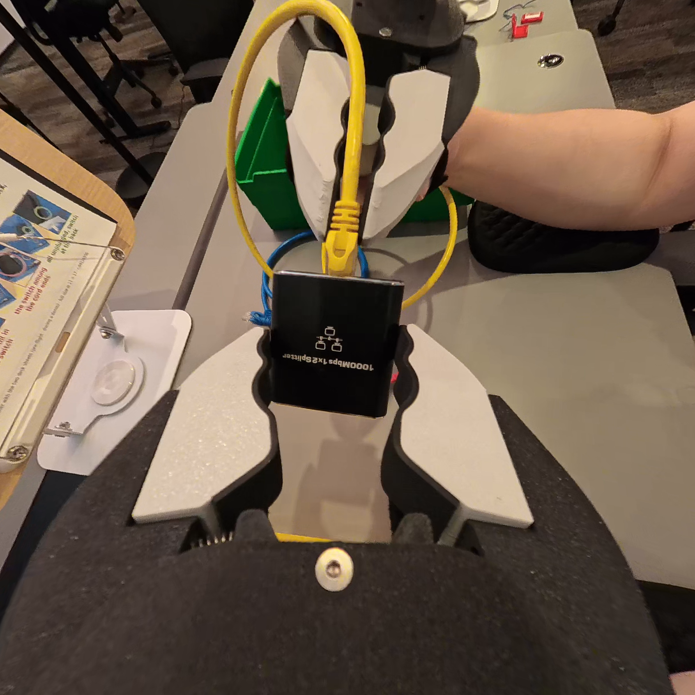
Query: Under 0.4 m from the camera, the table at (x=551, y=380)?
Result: Yes
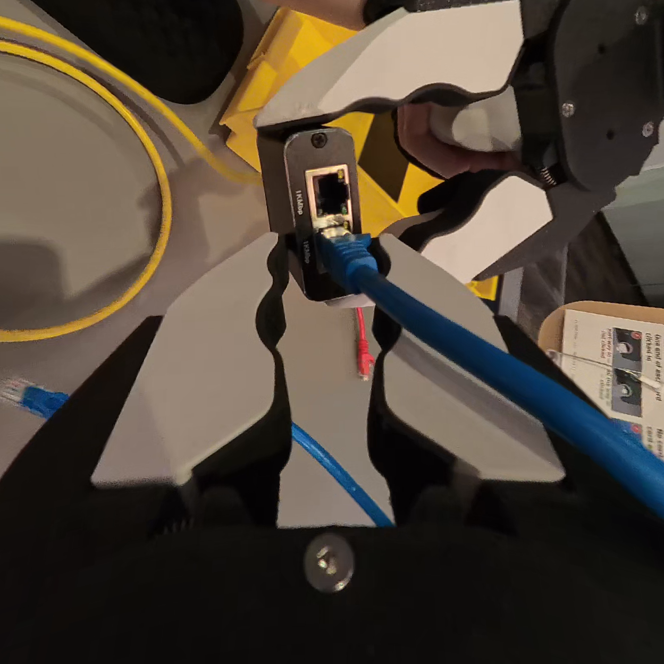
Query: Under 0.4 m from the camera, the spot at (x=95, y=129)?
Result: Yes
